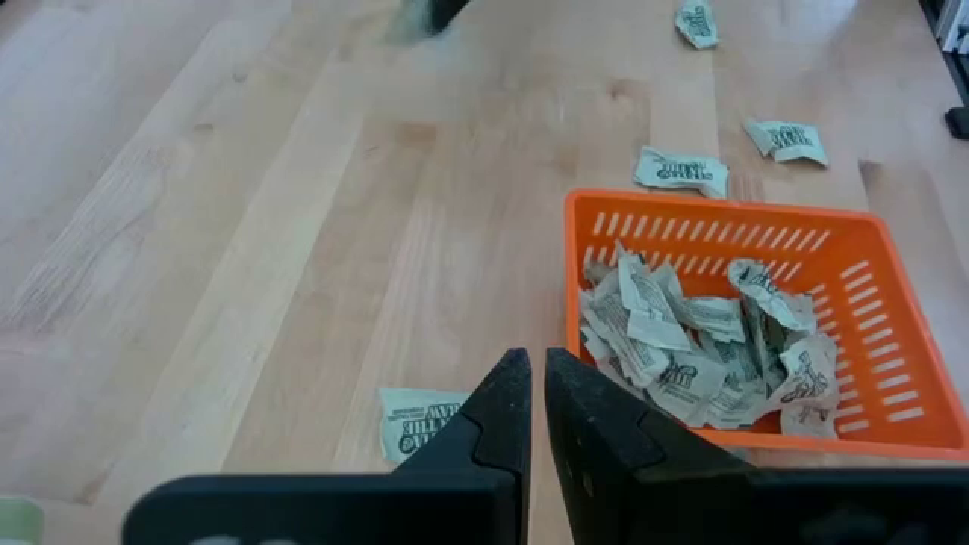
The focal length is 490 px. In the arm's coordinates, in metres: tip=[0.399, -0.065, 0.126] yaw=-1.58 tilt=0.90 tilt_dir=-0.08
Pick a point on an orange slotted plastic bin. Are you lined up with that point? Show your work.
Orange slotted plastic bin: at (825, 249)
Where the gripper would land if it went straight down: (486, 470)
Offset right in the image: about 0.168 m
Offset up in the image: about 0.099 m
Image right, in the arm's axes = (cos(yaw), sin(yaw)) = (cos(-1.58), sin(-1.58)) = (-0.009, -1.000)
Image up, in the arm's axes = (-sin(yaw), cos(yaw)) = (1.000, -0.009)
Move = offset right * image right + offset up * image up = 0.168 * (-0.009, -1.000) + 0.099 * (1.000, -0.009) = (0.097, -0.169) m
Target = tip + move = (0.399, -0.065) + (0.097, -0.169) = (0.496, -0.234) m
Length of the move = sqrt(0.097^2 + (-0.169)^2) = 0.195 m
Lined up (within 0.02 m)? 0.195 >= 0.02, so no
